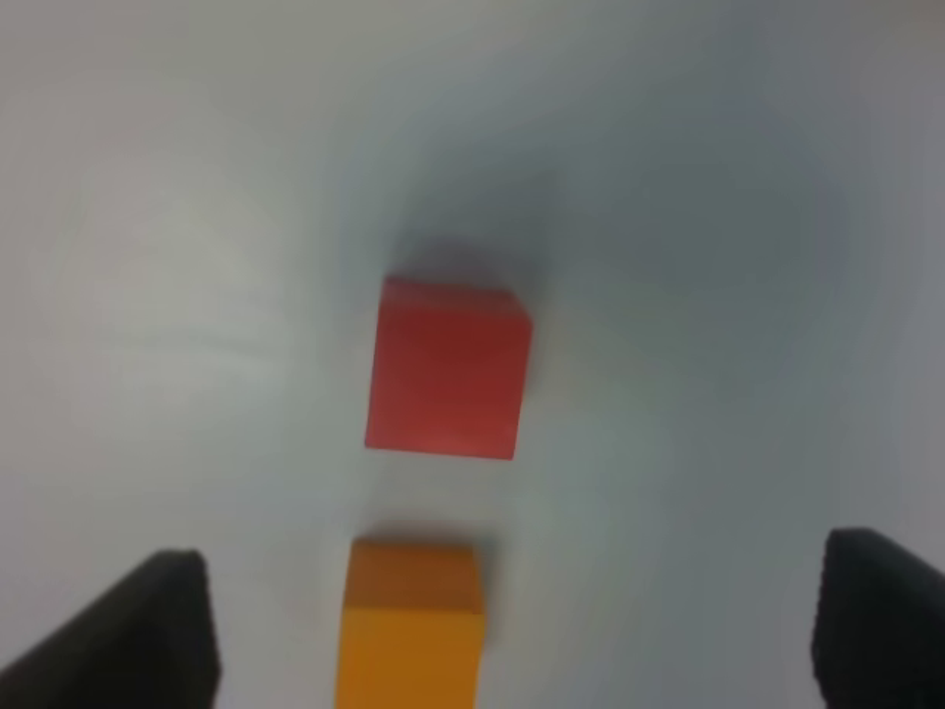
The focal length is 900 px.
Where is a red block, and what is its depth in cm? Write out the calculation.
Position in the image: (448, 367)
Edges: (374, 356), (526, 372)
Size in pixels = sqrt((526 - 374)^2 + (372 - 356)^2) = 153 px
Actual size: about 4.0 cm
Depth = focal length * actual size / size in pixels = 900 * 4.0 / 153 = 23.5 cm
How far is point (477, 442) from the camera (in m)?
0.24
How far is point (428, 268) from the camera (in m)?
0.27
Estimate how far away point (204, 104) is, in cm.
25.6
